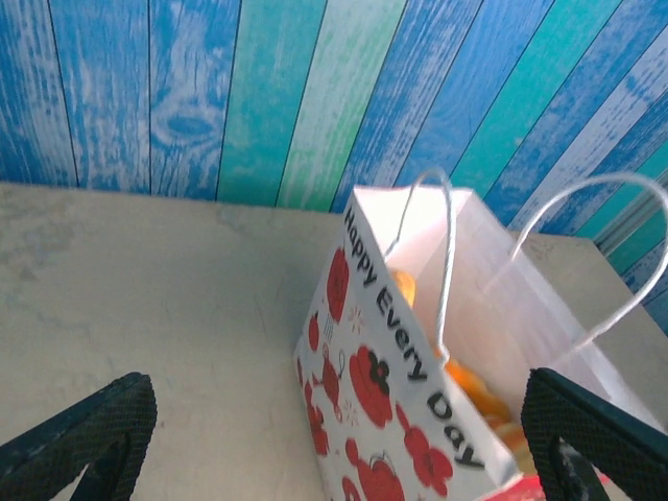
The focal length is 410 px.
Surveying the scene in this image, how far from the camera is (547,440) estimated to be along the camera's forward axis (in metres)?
0.085

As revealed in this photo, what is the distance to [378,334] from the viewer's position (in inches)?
10.66

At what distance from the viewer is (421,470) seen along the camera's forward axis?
0.241 meters

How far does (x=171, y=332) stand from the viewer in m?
0.463

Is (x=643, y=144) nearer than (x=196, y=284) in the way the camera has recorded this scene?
No

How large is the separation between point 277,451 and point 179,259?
27.1 centimetres

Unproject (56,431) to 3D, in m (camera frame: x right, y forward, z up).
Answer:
(-0.046, 0.066, -0.030)

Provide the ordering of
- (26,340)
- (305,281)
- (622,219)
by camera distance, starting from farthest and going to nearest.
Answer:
(622,219), (305,281), (26,340)

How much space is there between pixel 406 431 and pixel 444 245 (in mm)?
189

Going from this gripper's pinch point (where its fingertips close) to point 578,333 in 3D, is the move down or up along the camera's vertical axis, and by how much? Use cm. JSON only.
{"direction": "down", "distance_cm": 2.2}

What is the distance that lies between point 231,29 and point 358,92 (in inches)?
7.14

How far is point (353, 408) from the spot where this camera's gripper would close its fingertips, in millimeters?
238

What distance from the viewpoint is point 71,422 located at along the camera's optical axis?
6.9 centimetres

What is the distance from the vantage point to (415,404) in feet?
0.776

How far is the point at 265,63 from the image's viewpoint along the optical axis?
0.508 m

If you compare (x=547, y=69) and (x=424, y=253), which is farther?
(x=547, y=69)

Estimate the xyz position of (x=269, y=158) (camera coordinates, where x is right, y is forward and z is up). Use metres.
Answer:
(-0.099, 0.610, 0.139)

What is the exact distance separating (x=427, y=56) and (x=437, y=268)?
1.019 feet

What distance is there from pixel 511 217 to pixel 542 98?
25.8cm

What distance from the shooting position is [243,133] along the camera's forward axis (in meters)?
0.572

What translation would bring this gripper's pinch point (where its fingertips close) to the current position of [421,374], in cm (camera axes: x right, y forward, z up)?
(4.8, 13.5, -3.6)

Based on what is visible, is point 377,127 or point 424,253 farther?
point 377,127

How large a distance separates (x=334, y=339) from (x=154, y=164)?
40.3 cm

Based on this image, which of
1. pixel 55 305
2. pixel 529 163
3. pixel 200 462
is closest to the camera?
pixel 200 462

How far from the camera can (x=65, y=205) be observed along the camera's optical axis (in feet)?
1.761

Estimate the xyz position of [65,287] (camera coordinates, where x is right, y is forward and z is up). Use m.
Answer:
(-0.309, 0.460, -0.042)

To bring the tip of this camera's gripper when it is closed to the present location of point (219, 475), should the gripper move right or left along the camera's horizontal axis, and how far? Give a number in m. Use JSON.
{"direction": "left", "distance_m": 0.110}
